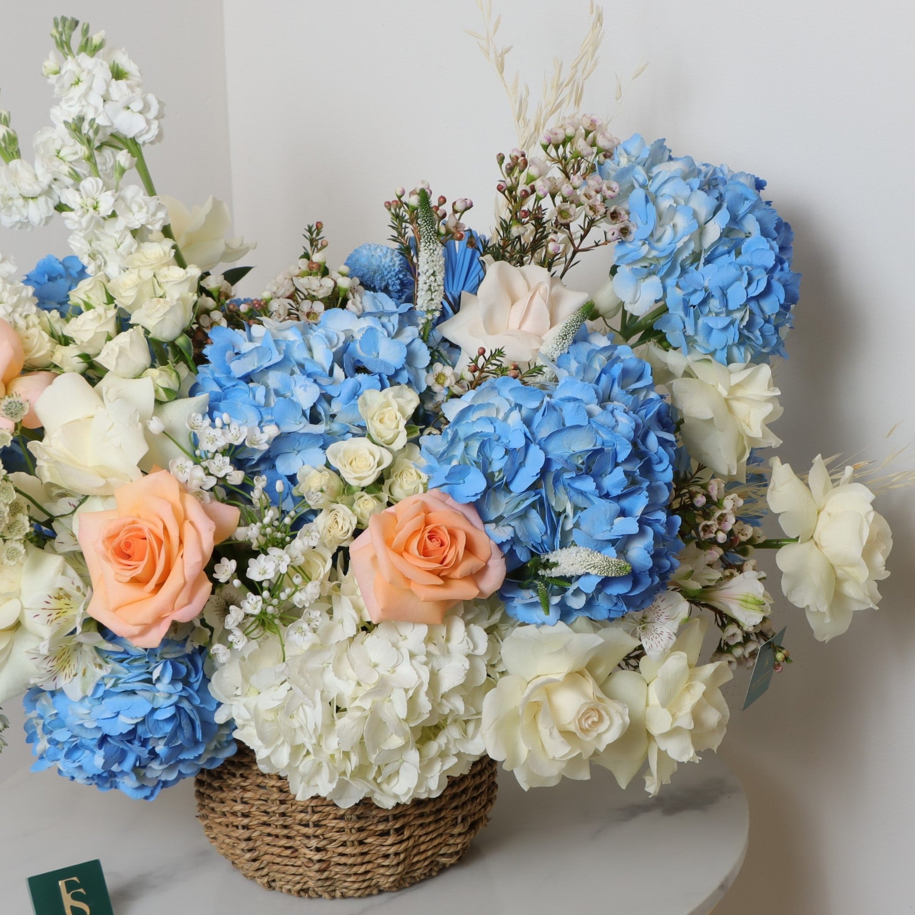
### Camera distance of the woven seagrass basket? Answer in a sentence.
It's about 95.3cm away.

### distance from camera to the blue hydrangea bloom at (567, 476)? Tell me briefly.
About 86.0cm.

### Find the distance between the cluster of small white blossoms at (364, 699) and the camera. Answer in a sentence.
I'd say 87.0cm.

### What is the true 3D distance from the woven seagrass basket at (337, 832) to the peach rose at (151, 556)? Tell me briefly.
About 23.6cm apart.

### Does the peach rose at (151, 556) sit beyond the 50cm mark from the camera? Return a boolean.
True

### How far away from the viewer does the green card tag at (763, 669) sit? Tell me briefly.
Somewhere near 96.3cm.

